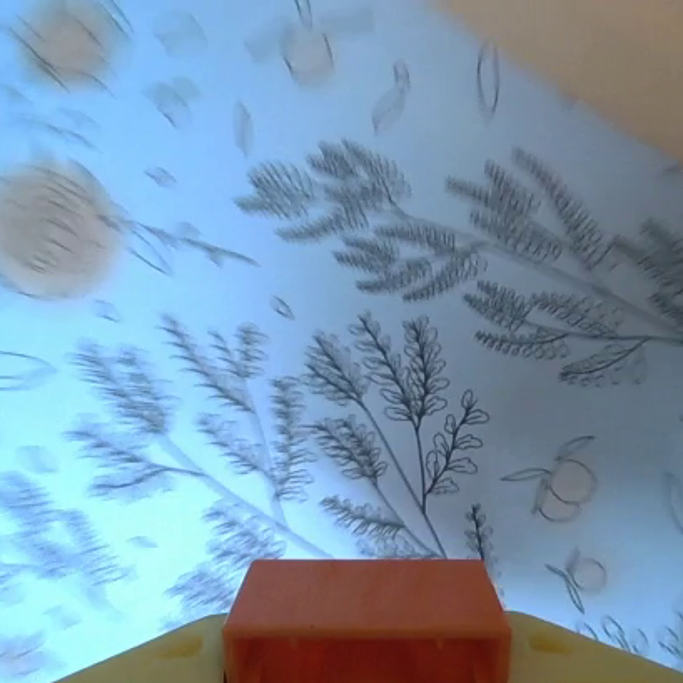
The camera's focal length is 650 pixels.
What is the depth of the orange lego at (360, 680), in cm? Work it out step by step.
Real size ≈ 3.0 cm
Endpoints: (227, 680), (506, 680)
Apparent size = 506 − 227 = 279 px
Distance from the camera = focal length × real size / apparent size = 650 × 3.0 / 279 = 7.0 cm
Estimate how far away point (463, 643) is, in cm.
7.6
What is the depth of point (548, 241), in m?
0.13
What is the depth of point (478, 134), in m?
0.12
